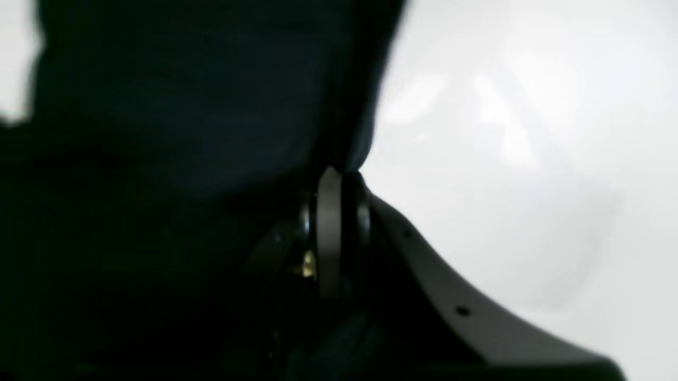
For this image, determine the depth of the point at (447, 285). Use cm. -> Looks like 6.1 cm.
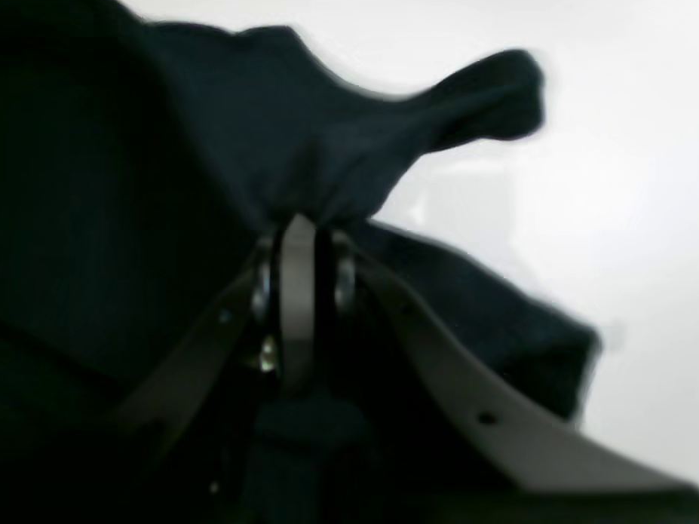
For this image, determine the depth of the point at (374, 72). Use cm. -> Looks like 23.9 cm.
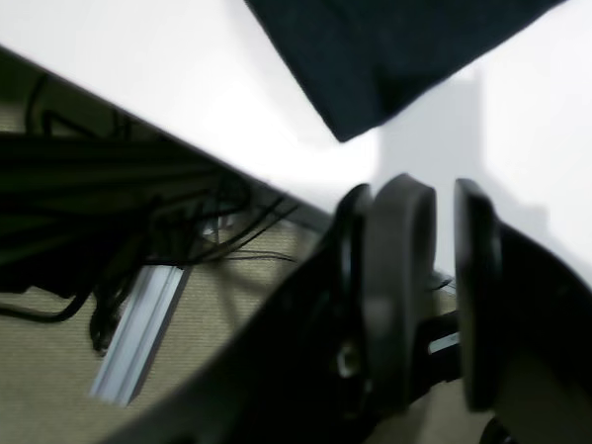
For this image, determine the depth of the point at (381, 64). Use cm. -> Looks like 18.9 cm.
